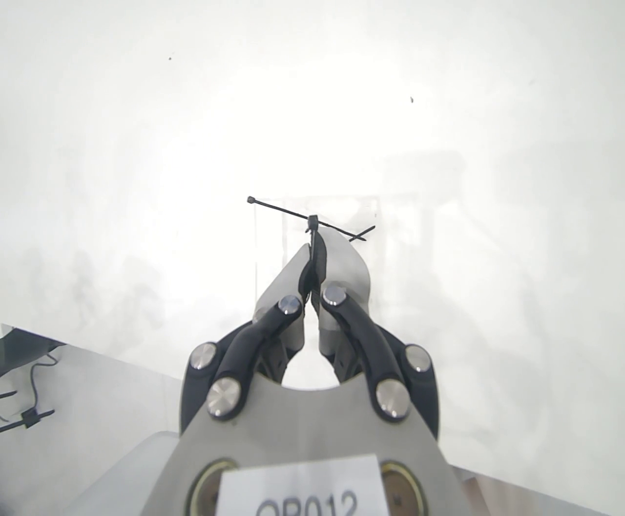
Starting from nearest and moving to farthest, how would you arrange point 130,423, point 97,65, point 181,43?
point 181,43 → point 97,65 → point 130,423

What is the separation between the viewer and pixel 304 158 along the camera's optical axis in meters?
0.19

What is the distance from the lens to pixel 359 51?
0.554ft

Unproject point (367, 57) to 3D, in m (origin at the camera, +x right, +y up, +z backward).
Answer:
(0.039, 0.145, -0.167)

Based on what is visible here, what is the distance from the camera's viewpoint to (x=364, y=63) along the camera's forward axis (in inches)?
6.64

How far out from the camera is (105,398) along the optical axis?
152.1 centimetres

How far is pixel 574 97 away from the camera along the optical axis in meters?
0.13

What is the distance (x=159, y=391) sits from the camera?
133.6cm

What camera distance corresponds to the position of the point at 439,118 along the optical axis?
157 millimetres

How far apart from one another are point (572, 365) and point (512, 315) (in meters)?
0.05

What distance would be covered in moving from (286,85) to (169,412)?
1.86 meters

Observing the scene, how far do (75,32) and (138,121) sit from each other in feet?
0.50

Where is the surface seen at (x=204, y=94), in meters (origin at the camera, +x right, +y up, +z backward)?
(-0.111, 0.152, -0.216)

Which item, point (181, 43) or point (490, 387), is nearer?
point (490, 387)

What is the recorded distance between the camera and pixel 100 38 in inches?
9.74

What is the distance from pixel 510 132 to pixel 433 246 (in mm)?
87

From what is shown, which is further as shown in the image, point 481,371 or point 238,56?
point 238,56
